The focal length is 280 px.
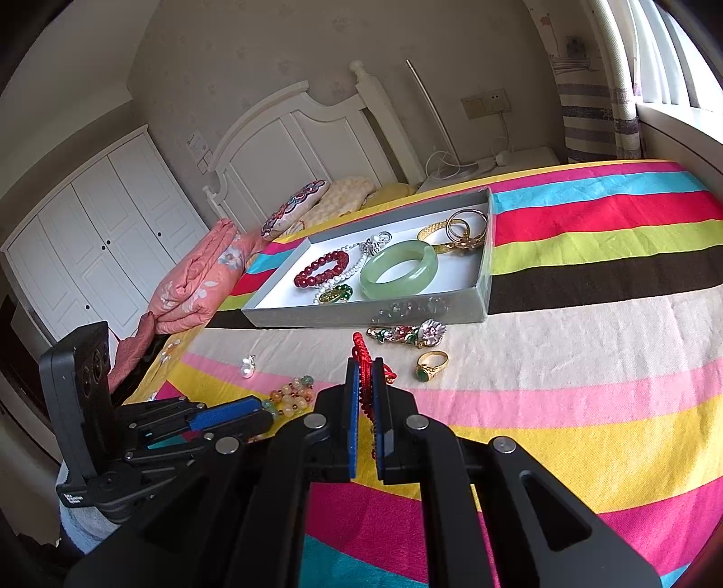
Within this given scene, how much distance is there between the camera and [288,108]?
1.05 meters

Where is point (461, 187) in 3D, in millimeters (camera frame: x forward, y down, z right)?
(389, -173, 151)

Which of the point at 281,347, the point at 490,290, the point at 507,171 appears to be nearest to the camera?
the point at 490,290

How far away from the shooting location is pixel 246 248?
1310mm

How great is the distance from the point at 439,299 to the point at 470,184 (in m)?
0.29

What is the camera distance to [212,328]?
0.46m

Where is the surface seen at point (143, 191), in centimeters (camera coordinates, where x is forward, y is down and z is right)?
(165.3, -89.7, -183.8)

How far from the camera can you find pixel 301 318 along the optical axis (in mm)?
280

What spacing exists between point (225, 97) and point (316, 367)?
171.8cm

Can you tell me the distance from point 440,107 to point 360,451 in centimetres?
110.8

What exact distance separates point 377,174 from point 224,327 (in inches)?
38.61

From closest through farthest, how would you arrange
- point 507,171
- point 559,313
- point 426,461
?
1. point 426,461
2. point 559,313
3. point 507,171

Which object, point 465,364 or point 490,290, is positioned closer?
point 465,364

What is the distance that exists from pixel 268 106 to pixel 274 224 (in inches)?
25.17

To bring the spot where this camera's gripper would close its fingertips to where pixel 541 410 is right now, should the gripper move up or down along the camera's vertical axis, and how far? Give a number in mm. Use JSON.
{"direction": "down", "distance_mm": 22}

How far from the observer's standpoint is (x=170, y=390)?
356 millimetres

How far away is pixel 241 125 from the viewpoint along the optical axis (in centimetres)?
119.6

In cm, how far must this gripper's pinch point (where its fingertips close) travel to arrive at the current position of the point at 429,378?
5.6

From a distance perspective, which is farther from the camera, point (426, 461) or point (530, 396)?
point (530, 396)

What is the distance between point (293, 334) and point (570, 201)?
1.126ft

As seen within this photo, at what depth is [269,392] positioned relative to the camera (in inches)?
9.38

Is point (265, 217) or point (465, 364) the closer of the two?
point (465, 364)

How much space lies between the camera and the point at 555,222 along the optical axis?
0.22 meters

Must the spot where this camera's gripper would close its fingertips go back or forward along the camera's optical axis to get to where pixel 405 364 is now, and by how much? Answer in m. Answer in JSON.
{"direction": "forward", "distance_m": 0.061}

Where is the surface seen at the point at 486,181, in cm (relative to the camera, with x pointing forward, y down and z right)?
(36.5, -17.7, 18.6)

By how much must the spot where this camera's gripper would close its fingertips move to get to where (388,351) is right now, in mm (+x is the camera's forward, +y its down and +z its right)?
(80, 4, 18)

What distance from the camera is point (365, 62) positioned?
31.86 inches
